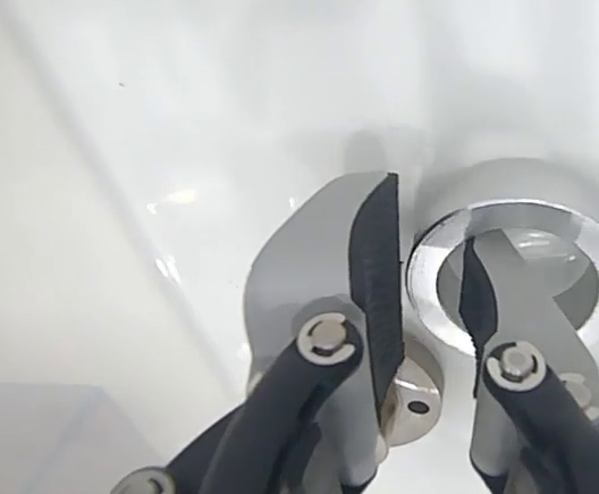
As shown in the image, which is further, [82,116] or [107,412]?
[107,412]

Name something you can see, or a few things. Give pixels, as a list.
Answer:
- silver metal ring (582, 267)

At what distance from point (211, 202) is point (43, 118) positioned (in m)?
0.046

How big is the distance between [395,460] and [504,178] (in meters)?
0.126

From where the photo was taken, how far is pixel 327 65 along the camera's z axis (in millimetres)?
113

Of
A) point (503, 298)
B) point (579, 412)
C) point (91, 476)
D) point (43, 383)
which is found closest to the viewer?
point (579, 412)

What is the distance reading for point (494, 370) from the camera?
82 mm

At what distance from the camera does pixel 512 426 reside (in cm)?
7.7

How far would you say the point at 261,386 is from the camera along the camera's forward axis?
88 millimetres

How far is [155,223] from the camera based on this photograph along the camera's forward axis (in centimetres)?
15.8

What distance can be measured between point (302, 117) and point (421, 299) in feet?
0.170

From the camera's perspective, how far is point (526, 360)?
82 millimetres

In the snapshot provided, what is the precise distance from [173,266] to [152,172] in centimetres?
3.2

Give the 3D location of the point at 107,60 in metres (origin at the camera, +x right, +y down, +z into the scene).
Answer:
(-0.043, -0.042, 0.130)

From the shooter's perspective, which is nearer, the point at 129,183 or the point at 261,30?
the point at 261,30

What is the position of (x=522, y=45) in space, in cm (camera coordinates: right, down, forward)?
(4.2, -3.8, 9.6)

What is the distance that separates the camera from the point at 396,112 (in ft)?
0.372

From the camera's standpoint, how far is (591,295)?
0.117 m
